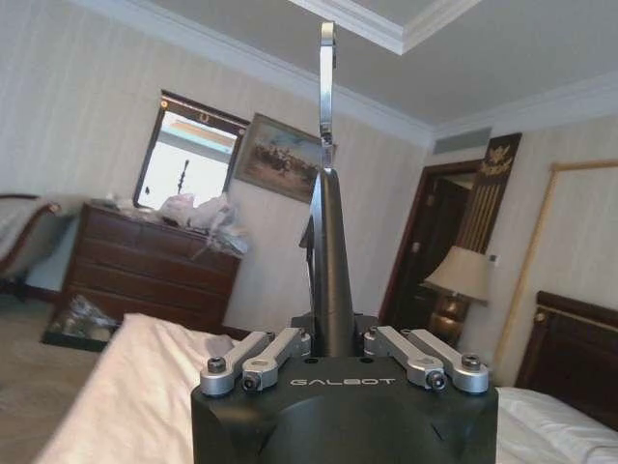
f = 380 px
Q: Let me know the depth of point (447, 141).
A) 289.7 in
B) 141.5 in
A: B
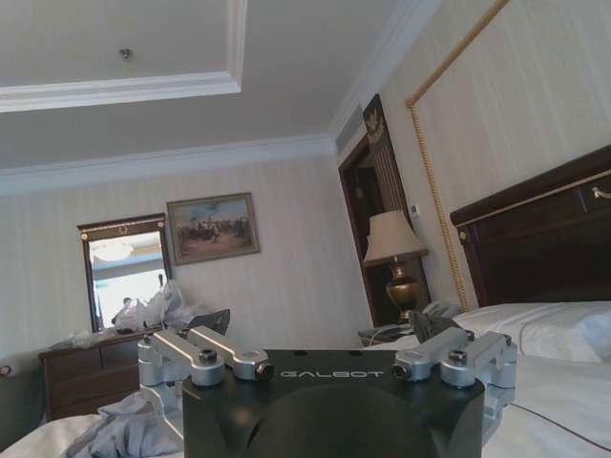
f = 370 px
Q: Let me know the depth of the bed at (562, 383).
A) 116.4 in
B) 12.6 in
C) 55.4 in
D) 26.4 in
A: D
